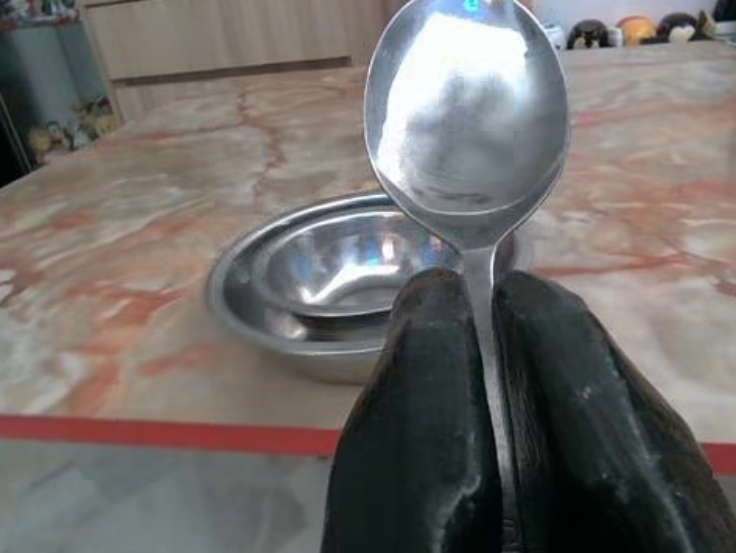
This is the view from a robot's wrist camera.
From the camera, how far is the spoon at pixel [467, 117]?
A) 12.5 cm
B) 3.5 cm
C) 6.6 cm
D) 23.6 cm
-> A
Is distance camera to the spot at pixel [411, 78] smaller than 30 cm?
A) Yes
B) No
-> A
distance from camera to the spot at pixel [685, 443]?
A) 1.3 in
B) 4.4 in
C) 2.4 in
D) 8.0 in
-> C
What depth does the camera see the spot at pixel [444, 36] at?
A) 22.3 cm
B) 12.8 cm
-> B
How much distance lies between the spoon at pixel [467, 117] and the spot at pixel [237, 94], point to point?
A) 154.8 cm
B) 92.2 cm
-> B
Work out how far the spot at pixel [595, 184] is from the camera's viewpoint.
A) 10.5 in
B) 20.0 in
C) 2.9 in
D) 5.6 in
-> B
